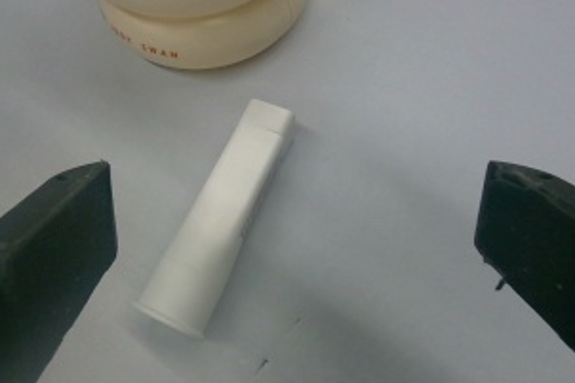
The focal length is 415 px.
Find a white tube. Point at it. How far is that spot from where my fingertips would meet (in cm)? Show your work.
Where the fingertips would meet: at (288, 177), depth ≈ 11.2 cm
White tube: at (224, 212), depth ≈ 14.2 cm
Forward = object depth - fingertip depth = 14.2 - 11.2 = 3.0 cm
Right of the fingertips ≈ -2.0 cm
Down from the fingertips ≈ 1.4 cm
Distance = √(forward² + right² + down²) = √(3.0² + (-2.0)² + 1.4²) = 3.9 cm
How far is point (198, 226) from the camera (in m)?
0.141
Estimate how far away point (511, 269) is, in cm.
8.1
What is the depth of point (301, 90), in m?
0.187
